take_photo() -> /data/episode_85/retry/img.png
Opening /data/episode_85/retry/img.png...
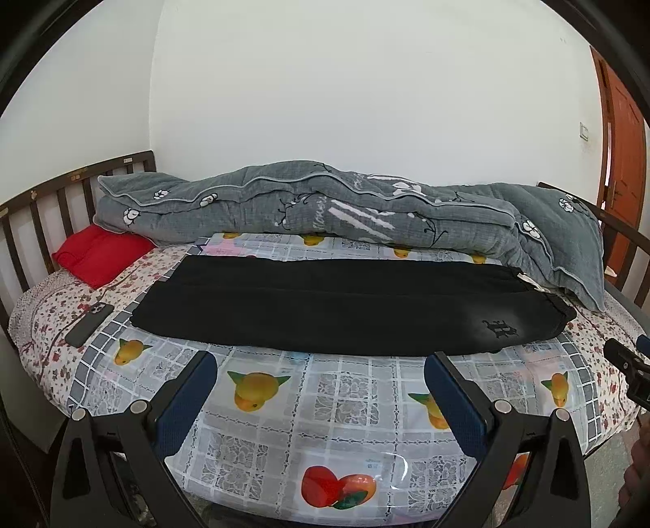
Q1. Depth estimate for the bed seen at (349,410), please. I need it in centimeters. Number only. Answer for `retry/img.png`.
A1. 27.6

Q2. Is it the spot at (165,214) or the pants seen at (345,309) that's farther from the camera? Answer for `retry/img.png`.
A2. spot at (165,214)

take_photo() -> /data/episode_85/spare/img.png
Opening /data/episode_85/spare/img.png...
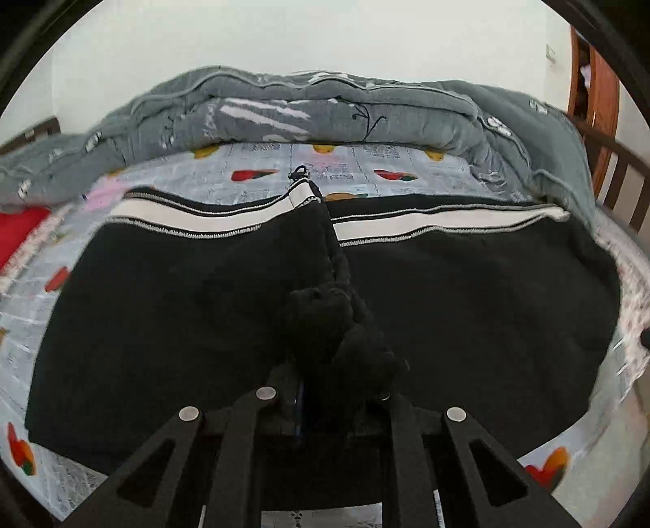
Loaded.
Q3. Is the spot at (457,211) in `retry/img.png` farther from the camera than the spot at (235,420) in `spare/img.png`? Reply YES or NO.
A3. YES.

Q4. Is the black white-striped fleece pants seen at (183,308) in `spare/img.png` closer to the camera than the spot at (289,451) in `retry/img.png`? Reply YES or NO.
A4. YES.

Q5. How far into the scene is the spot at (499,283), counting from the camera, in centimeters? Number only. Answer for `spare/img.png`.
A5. 17.9

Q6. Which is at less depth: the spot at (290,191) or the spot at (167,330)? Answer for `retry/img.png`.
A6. spot at (167,330)

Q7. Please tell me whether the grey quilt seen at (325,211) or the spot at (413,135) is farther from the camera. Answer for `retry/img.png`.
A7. spot at (413,135)

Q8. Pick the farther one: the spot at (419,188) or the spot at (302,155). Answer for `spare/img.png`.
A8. spot at (302,155)

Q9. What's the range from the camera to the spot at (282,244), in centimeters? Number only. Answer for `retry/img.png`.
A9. 67.2

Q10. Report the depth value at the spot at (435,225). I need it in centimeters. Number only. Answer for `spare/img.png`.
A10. 23.8

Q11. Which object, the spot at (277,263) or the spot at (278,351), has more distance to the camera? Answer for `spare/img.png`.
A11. spot at (277,263)

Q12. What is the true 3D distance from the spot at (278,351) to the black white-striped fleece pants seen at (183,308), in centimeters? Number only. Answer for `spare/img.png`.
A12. 7.2

